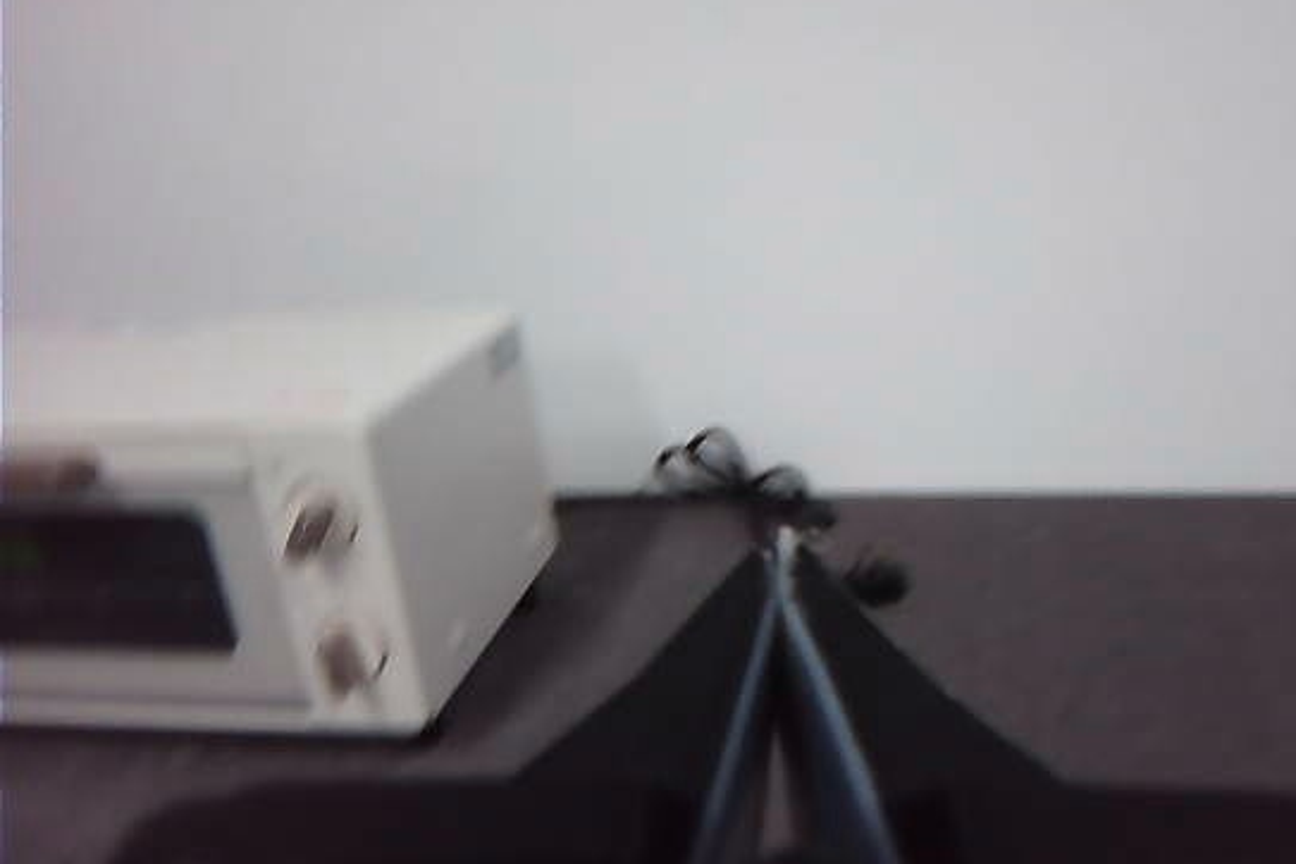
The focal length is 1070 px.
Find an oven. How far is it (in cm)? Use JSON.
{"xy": [266, 516], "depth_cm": 53.3}
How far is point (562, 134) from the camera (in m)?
0.813
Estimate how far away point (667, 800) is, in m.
0.065
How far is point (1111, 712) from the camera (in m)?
0.586
